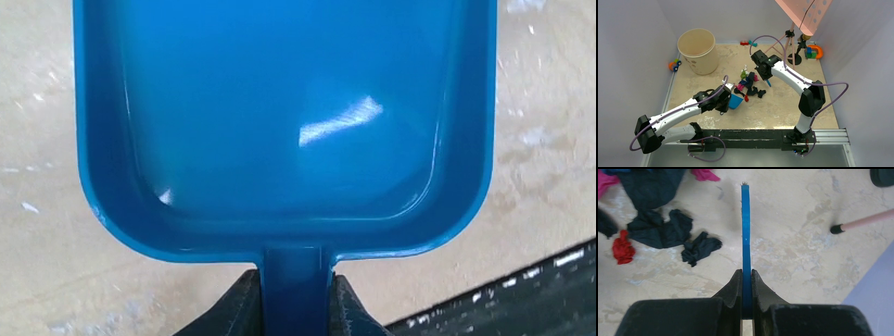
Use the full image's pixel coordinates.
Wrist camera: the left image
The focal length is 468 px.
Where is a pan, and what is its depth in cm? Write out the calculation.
Location: (282, 81)
Edge pixels: (87, 200), (483, 200)
Size in the image = 483 - 87 = 396 px
Real size ~ 11.2 cm
Depth = focal length * real size / size in the image = 468 * 11.2 / 396 = 13.2 cm
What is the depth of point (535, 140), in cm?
24.2
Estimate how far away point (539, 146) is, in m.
0.243
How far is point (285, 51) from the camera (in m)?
0.145
